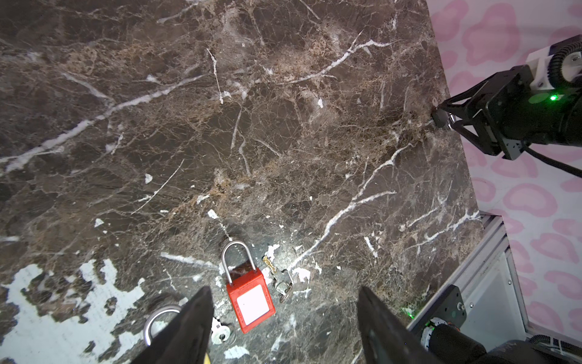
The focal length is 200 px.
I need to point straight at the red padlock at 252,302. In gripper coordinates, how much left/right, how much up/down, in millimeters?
31 mm to the left, then 114 mm down
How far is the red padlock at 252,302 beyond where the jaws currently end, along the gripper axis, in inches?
Around 3 in
